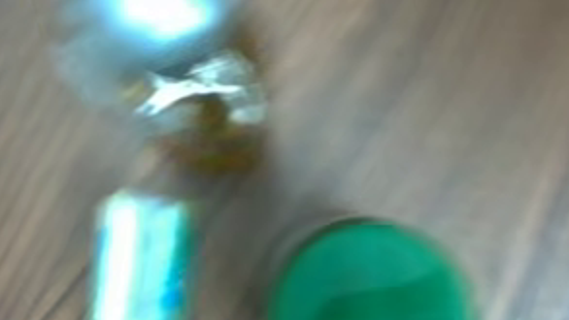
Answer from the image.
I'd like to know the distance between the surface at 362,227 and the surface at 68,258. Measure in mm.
143 mm
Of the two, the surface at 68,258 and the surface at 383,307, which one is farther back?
The surface at 68,258
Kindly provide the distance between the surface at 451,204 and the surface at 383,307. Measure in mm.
103 mm
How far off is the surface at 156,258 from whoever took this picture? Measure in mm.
227 mm
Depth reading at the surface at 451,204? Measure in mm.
289 mm
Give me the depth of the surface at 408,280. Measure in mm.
201 mm
